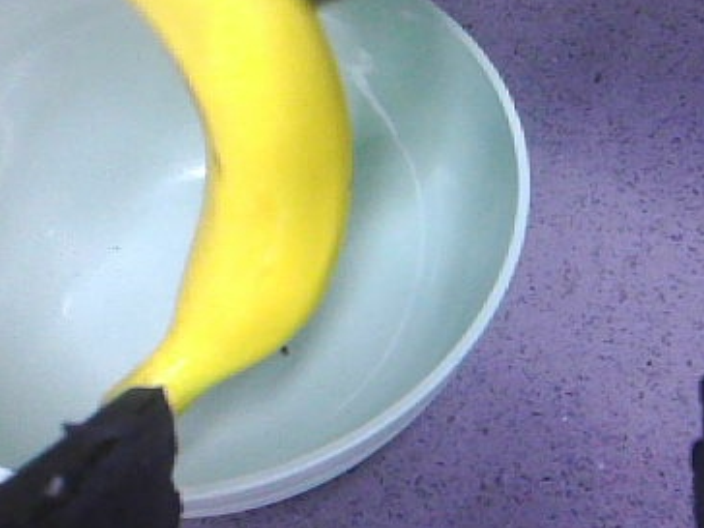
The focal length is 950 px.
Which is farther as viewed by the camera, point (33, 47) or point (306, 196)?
point (33, 47)

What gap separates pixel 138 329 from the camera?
337mm

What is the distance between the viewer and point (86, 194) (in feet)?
1.156

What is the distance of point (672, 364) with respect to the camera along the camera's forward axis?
34.6 cm

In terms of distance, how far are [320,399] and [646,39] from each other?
239 millimetres

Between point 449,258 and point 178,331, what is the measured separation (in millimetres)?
91

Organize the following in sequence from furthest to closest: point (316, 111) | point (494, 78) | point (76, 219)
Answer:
point (76, 219)
point (494, 78)
point (316, 111)

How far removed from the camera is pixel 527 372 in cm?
34.3

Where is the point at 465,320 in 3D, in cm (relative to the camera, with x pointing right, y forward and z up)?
(3.2, 26.6, -1.6)

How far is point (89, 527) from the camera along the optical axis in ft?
0.292

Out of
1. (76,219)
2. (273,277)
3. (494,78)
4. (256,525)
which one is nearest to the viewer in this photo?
(273,277)

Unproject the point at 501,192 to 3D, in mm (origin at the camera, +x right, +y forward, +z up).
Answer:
(45, 280, 21)

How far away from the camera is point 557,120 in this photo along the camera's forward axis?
40.6 centimetres

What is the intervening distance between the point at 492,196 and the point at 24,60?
0.541 feet

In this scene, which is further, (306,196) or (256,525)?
(256,525)

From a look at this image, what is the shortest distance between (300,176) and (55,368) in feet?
0.396

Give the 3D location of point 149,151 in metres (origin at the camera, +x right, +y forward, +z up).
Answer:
(-0.076, 0.366, 0.042)

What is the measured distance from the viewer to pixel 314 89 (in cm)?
23.3

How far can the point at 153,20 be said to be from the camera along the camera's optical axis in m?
0.222

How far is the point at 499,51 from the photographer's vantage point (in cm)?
42.6

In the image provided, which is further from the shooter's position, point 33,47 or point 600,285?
point 600,285

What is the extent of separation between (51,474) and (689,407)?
0.950 ft

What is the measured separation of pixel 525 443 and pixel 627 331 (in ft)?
0.200
